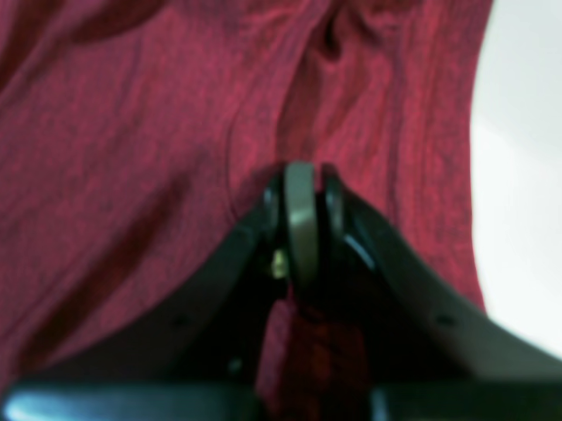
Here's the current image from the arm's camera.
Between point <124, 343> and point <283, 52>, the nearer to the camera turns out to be point <124, 343>.
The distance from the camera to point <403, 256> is 7.2 cm.
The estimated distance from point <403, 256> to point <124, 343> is 5.7 cm.
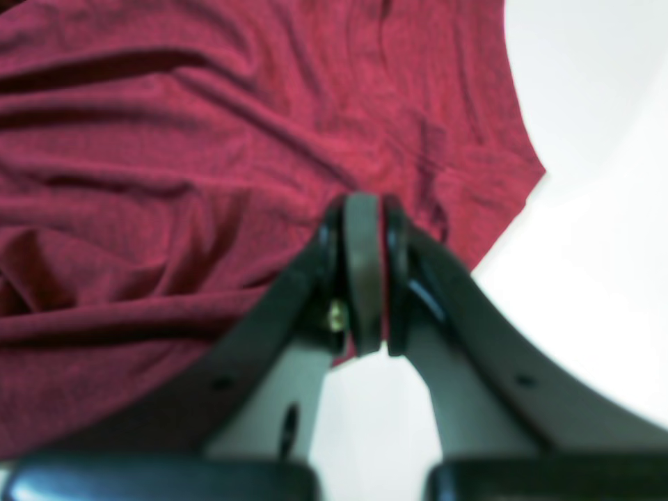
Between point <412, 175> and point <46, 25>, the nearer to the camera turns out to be point <412, 175>.
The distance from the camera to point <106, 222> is 22.3 cm.
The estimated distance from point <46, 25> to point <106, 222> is 14.0 cm.
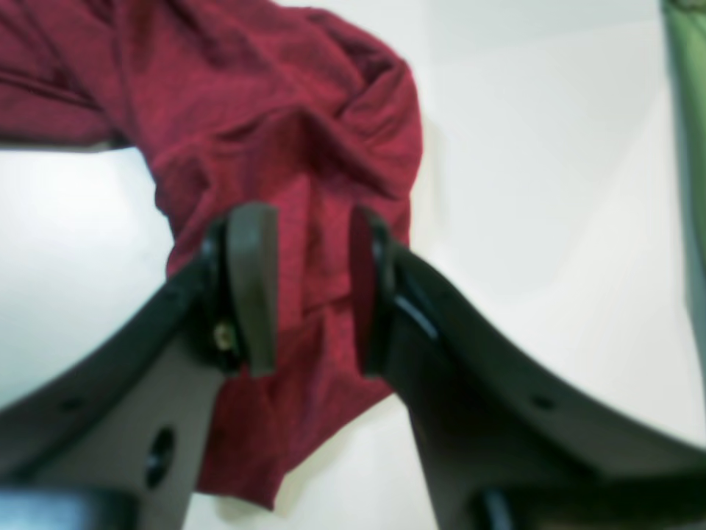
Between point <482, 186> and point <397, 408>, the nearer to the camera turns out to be point <397, 408>.
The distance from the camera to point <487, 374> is 6.3 cm.
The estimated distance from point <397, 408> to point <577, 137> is 19.7 cm.
